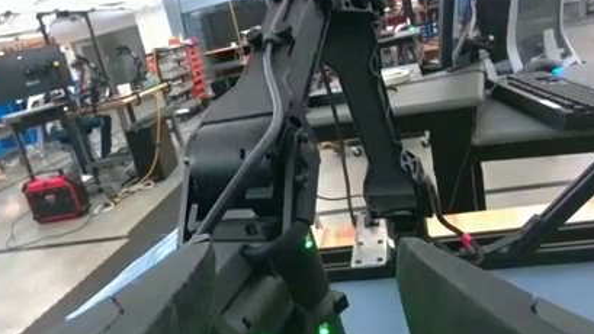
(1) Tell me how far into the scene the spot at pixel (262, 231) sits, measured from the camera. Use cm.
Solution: 25 cm.
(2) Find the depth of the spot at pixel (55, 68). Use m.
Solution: 4.33 m.
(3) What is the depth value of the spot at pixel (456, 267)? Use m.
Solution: 0.09 m.
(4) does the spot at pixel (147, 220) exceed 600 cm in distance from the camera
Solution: No.
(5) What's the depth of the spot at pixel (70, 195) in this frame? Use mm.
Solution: 4136 mm.
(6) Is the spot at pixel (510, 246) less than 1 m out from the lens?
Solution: Yes.
